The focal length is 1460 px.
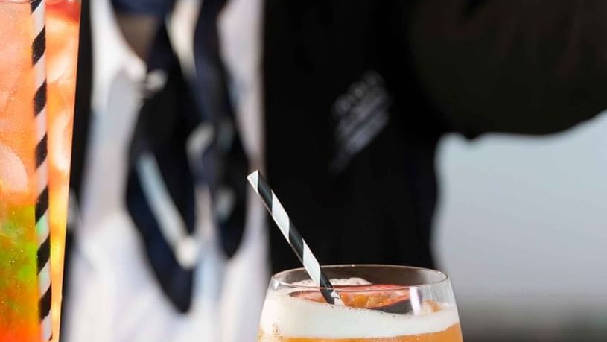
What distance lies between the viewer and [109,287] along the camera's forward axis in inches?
66.7

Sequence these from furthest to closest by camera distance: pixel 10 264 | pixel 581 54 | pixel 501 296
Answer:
pixel 501 296, pixel 581 54, pixel 10 264

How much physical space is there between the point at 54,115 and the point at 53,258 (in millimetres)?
73

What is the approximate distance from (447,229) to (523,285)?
0.18 metres

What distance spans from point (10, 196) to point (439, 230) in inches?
76.8

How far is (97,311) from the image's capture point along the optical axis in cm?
169

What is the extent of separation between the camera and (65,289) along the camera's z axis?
166 centimetres

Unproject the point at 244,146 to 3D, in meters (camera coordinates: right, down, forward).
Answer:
(-0.07, -0.03, 1.75)

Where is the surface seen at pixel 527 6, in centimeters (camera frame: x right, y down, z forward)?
(22, -16, 142)

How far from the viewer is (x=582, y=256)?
2.66 meters

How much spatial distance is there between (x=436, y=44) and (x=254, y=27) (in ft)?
0.86

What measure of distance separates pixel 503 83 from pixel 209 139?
0.39 m

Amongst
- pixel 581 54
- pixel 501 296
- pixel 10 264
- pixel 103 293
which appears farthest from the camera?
pixel 501 296

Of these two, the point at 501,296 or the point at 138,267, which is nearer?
the point at 138,267

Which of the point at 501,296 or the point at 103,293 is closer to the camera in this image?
the point at 103,293

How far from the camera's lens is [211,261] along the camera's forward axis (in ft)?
5.60

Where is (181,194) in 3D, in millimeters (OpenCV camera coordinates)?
(-142, 28, 1709)

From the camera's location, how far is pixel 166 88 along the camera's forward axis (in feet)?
5.67

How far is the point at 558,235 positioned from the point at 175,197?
1133mm

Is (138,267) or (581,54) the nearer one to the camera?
(581,54)

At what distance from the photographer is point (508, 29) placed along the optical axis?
1462 millimetres

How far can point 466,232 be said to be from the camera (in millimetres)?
2652

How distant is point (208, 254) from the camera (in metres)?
1.70
